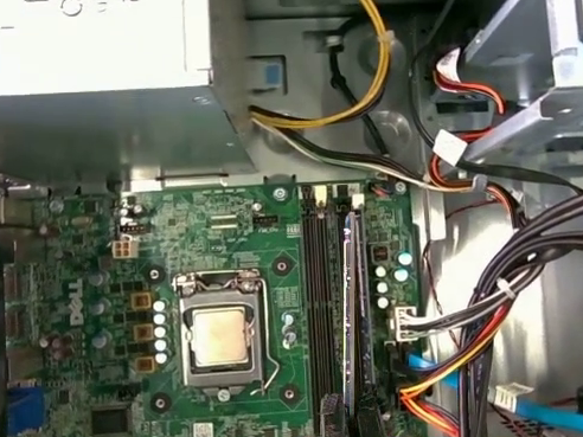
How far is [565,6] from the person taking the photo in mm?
137

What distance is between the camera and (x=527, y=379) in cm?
28.9

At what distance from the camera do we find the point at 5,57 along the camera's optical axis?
0.480 ft

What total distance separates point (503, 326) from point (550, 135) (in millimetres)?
150

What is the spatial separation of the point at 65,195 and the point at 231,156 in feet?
0.374

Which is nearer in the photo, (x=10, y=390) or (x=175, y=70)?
(x=175, y=70)

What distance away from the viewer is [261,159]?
0.297 meters

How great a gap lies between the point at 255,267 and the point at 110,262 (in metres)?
0.083

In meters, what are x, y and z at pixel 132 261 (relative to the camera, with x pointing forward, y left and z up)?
(0.282, 0.094, -0.025)

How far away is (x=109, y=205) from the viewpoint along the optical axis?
0.285m

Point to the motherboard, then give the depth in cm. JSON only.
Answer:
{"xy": [76, 295], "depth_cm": 28.2}

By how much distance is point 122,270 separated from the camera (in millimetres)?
282

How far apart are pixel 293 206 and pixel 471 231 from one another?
0.116m

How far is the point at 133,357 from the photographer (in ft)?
0.910

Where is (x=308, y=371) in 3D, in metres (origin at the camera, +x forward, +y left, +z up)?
(0.275, -0.010, -0.090)

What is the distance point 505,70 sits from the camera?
9.57 inches

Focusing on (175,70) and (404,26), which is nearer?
(175,70)
